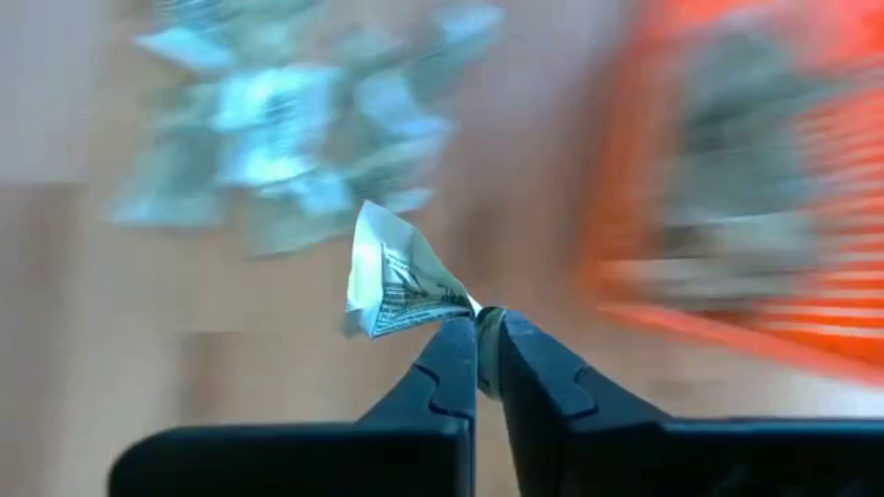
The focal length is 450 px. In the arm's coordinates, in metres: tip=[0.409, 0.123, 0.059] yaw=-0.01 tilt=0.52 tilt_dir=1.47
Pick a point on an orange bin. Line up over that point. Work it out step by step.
Orange bin: at (815, 329)
Where the gripper would land: (465, 323)
Gap right in the picture: about 0.137 m
Gap up in the picture: about -0.003 m
Picture right, in the arm's axes = (cos(yaw), sin(yaw)) = (cos(-0.01), sin(-0.01)) = (1.000, -0.010)
Picture up, in the arm's axes = (-sin(yaw), cos(yaw)) = (0.010, 1.000)
Move = gap right * picture right + gap up * picture up = 0.137 * (1.000, -0.010) + (-0.003) * (0.010, 1.000) = (0.137, -0.004) m
New position = tip + move = (0.409, 0.123) + (0.137, -0.004) = (0.546, 0.119) m
Length of the move = sqrt(0.137^2 + (-0.004)^2) = 0.137 m
Already lined up (within 0.02 m)? 0.137 >= 0.02, so no
